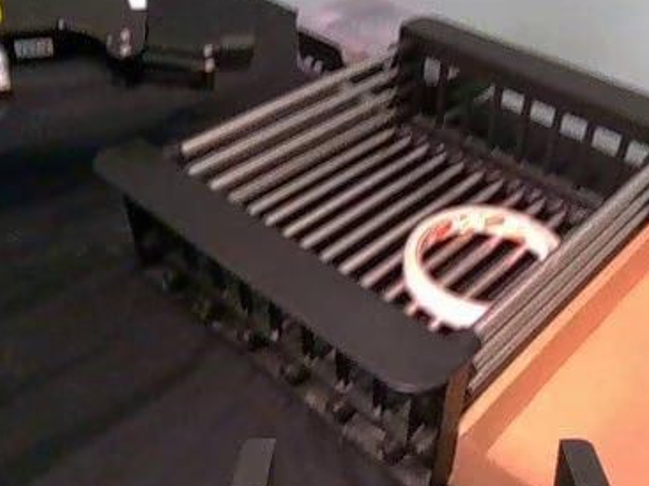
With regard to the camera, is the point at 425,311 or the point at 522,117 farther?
the point at 522,117

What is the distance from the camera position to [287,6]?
29.57 inches

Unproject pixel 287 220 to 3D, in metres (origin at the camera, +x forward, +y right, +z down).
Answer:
(0.440, -0.022, -0.014)

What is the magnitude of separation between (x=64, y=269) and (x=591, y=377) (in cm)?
30.4

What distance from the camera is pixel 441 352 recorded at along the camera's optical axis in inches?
9.66

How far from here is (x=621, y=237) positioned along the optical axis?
0.36 m

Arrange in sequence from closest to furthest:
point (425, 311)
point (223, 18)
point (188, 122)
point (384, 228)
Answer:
point (425, 311)
point (384, 228)
point (188, 122)
point (223, 18)

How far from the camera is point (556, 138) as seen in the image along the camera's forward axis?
43.1 centimetres

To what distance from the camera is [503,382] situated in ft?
0.96

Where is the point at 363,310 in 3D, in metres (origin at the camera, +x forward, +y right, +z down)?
(0.263, 0.015, 0.025)

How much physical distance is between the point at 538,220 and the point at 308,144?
0.507 ft

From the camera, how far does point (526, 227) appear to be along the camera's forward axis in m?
0.41

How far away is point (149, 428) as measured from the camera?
1.091 ft

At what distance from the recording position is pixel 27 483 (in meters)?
0.31

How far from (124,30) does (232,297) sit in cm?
15.3

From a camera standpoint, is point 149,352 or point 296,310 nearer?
point 296,310

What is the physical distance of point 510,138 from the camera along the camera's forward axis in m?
0.47

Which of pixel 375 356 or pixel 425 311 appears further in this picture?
pixel 425 311

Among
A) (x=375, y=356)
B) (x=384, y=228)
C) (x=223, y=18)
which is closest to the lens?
(x=375, y=356)

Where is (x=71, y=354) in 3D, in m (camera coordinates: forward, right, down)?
(0.372, -0.130, 0.058)

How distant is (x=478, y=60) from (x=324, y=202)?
0.442 ft

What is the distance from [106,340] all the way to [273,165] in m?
0.15

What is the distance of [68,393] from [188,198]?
11.5 cm
